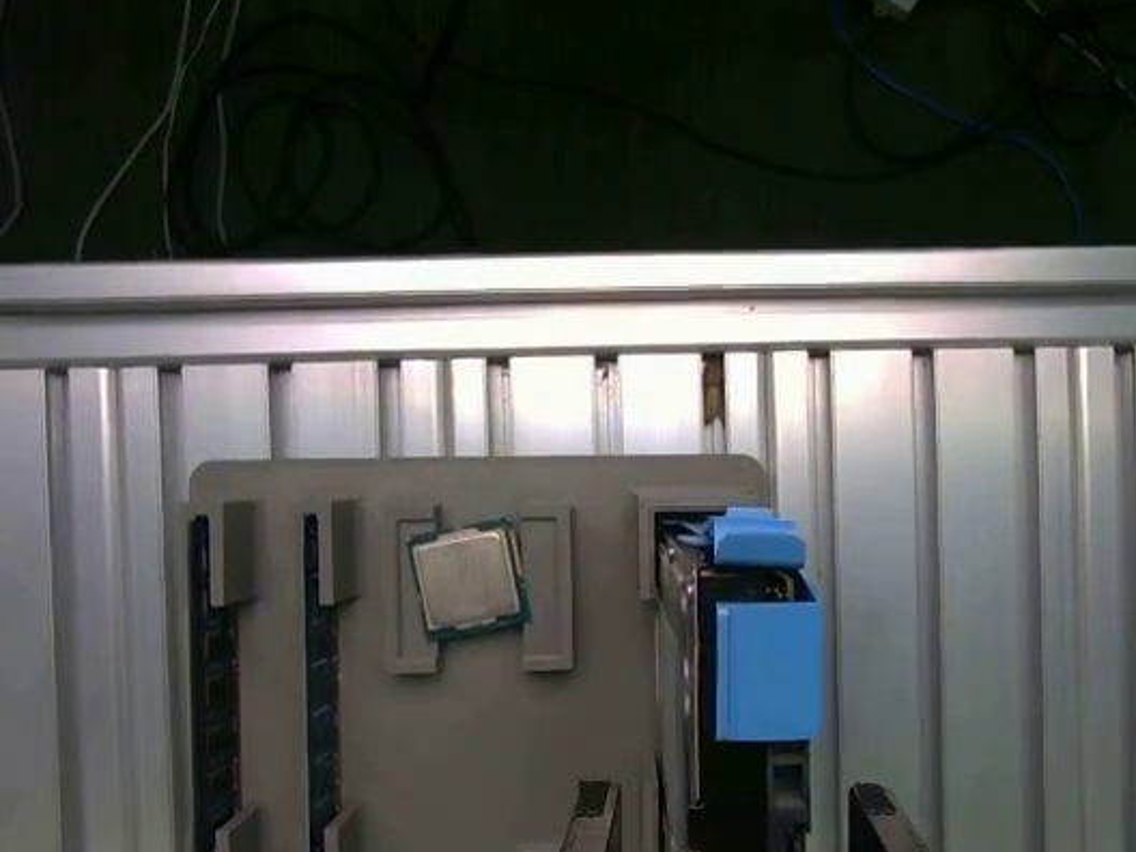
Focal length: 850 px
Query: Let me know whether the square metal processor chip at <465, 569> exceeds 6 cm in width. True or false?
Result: False.
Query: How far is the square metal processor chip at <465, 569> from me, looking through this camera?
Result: Approx. 29.3 cm.
